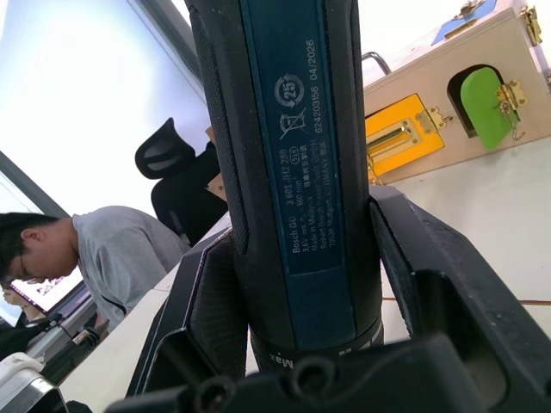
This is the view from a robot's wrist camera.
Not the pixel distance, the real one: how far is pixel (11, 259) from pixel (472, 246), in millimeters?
1154
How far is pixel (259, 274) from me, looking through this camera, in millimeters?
72
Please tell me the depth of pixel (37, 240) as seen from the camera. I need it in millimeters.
926
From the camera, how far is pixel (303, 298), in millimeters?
73
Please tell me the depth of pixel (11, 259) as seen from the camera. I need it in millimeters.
911
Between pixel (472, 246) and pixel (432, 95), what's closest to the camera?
pixel (472, 246)
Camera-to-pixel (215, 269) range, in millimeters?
73
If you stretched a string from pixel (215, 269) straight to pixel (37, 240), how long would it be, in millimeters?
1080
